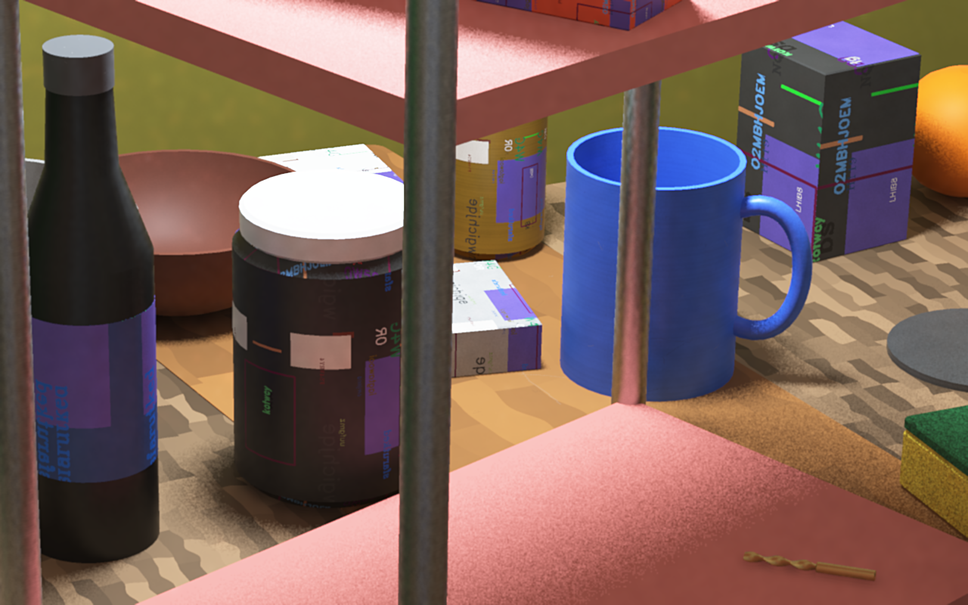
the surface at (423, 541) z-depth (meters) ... 1.04
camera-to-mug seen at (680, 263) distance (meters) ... 1.50
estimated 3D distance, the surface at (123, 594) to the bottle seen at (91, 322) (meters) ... 0.12
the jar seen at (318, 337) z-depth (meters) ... 1.38
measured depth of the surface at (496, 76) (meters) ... 1.02
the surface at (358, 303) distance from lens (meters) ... 1.37
